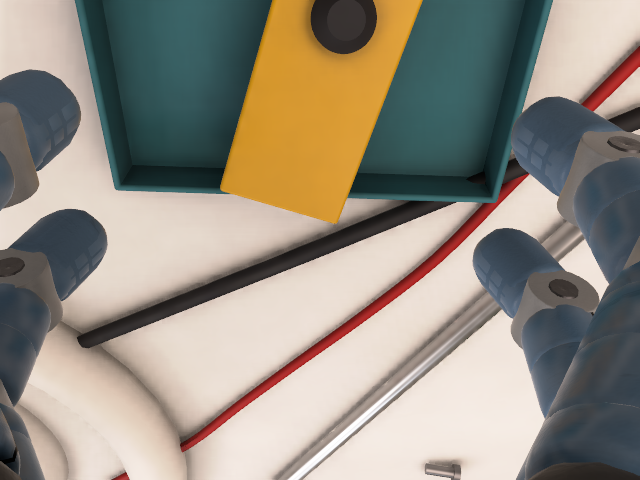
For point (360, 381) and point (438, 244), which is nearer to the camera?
point (438, 244)

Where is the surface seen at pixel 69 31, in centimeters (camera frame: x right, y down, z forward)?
(-13.1, -10.9, 27.6)

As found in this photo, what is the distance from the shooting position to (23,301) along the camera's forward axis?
0.113m

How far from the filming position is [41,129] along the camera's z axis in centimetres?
10.8

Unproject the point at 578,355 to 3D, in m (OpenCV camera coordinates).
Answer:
(0.032, 0.014, 0.065)

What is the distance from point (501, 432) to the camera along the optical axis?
0.483 meters

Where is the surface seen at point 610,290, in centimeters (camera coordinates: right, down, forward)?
(4.1, 0.7, 7.5)

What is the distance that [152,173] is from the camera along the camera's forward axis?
1.020 ft

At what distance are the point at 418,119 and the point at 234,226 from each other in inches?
5.34

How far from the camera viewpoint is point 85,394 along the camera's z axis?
15.54 inches

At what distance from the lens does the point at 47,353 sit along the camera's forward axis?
37.7 cm

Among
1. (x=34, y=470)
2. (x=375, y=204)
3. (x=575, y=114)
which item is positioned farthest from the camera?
(x=375, y=204)

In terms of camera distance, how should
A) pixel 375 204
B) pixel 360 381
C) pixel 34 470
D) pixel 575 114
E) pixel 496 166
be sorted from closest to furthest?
pixel 34 470 < pixel 575 114 < pixel 496 166 < pixel 375 204 < pixel 360 381

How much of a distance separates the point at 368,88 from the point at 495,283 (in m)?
0.136

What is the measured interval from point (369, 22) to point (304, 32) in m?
0.029

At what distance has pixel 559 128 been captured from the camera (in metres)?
0.112

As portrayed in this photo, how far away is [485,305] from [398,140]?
0.467 feet

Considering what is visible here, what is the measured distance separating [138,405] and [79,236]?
1.086 feet

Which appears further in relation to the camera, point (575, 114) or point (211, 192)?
point (211, 192)

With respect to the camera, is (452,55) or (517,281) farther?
(452,55)

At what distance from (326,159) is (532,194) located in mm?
154

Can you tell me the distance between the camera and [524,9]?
266mm

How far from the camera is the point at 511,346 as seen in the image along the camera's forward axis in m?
0.417
